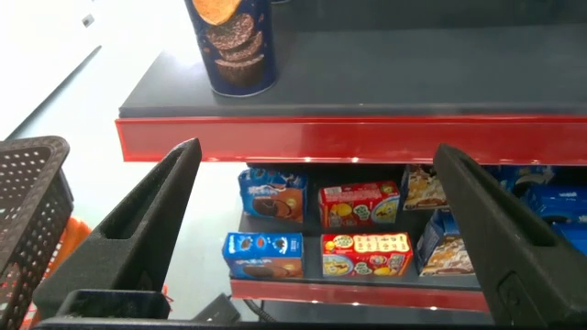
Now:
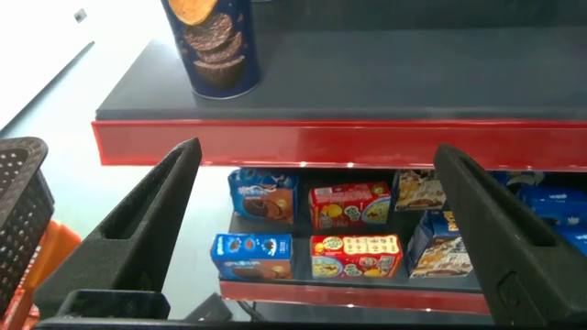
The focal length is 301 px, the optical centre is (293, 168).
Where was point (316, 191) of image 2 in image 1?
[326, 190]
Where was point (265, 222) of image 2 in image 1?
[275, 221]
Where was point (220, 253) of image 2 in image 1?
[232, 251]
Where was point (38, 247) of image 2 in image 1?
[58, 245]
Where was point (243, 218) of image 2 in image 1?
[253, 218]
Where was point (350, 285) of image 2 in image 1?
[357, 283]
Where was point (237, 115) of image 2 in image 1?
[256, 111]
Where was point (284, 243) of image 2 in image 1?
[295, 241]
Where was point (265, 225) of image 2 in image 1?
[275, 225]
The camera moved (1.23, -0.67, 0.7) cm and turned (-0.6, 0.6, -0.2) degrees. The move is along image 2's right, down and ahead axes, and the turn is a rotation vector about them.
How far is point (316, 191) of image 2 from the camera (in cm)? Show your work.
Match in image 1: (326, 190)
Lens distortion: small
Without the rotation = (326, 190) rotated by (0.6, -0.6, 0.2) degrees = (323, 187)
Parallax in x = 323 − 316 = 7 px, too small to triangulate
Depth by eye ≈ 56.7 cm
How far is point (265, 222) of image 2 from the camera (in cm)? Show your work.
Match in image 1: (275, 221)
Lens distortion: small
Without the rotation = (275, 221) rotated by (0.6, -0.6, 0.2) degrees = (272, 218)
Parallax in x = 272 − 265 = 7 px, too small to triangulate
Depth by eye ≈ 62.5 cm
